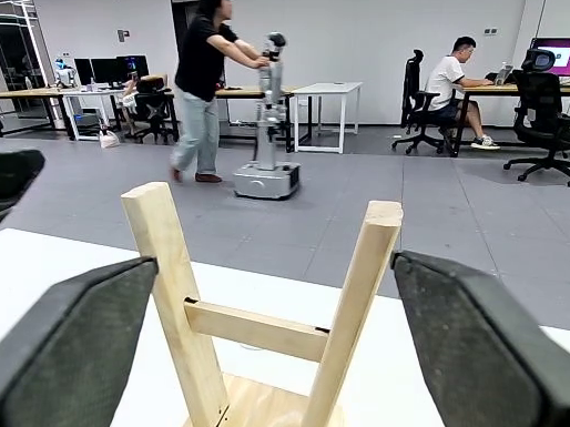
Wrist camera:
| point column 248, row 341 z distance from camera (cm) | 20 |
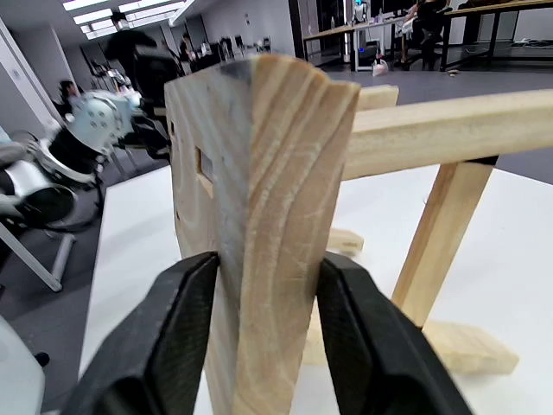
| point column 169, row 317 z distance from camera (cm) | 6 |
